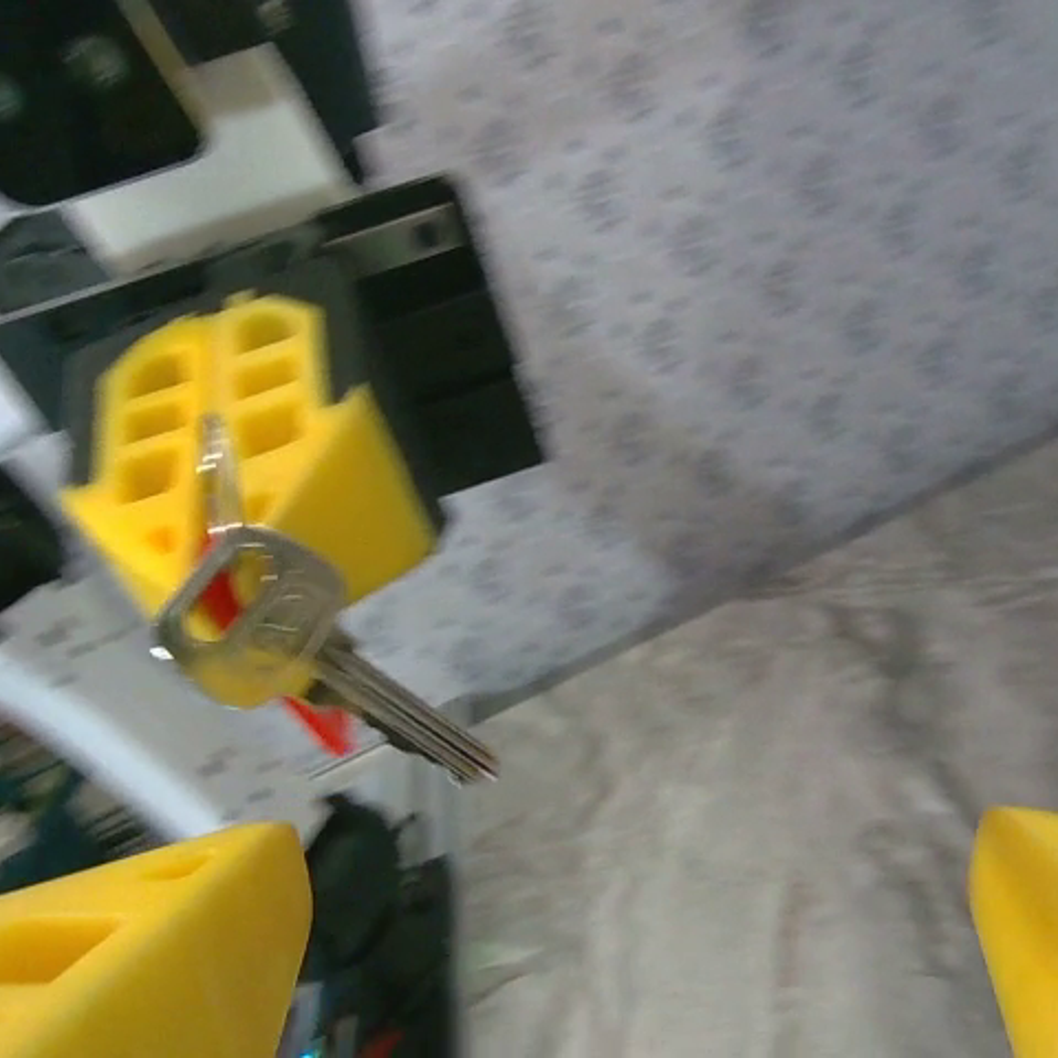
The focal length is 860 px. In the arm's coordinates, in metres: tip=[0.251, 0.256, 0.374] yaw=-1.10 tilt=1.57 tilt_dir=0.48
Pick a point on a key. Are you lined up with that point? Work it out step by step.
Key: at (285, 649)
Where the gripper would land if it went straight down: below the image
Error right in the image ~ -0.049 m
Error up in the image ~ 0.040 m
Image right, in the arm's axes = (cos(yaw), sin(yaw)) = (cos(-1.10), sin(-1.10)) = (0.454, -0.891)
Image up, in the arm's axes = (-sin(yaw), cos(yaw)) = (0.891, 0.454)
Move = error right * image right + error up * image up = -0.049 * (0.454, -0.891) + 0.040 * (0.891, 0.454) = (0.013, 0.062) m
Goal = tip + move = (0.251, 0.256) + (0.013, 0.062) = (0.264, 0.318) m
Length of the move = sqrt(0.013**2 + 0.062**2) = 0.063 m
Lined up (within 0.02 m)? 0.063 >= 0.02, so no
